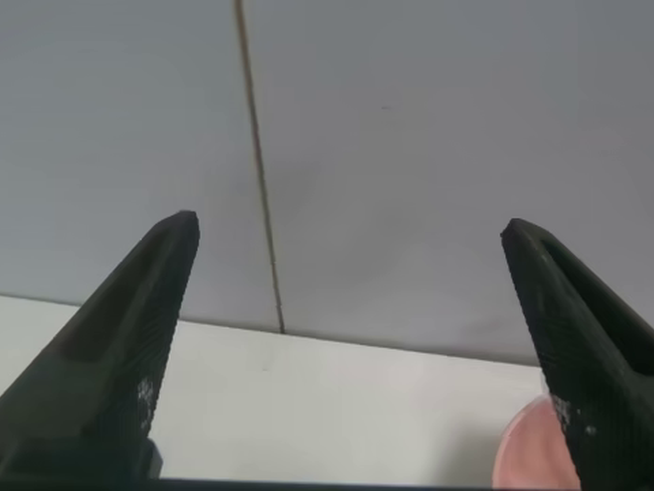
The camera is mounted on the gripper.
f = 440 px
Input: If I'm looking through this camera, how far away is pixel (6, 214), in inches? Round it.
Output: 13
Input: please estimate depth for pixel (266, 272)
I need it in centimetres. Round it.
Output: 33
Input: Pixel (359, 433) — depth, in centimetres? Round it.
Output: 31
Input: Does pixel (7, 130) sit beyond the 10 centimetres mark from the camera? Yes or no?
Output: yes
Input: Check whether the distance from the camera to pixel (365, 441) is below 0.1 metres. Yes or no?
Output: no
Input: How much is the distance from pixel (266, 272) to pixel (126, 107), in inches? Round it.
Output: 6
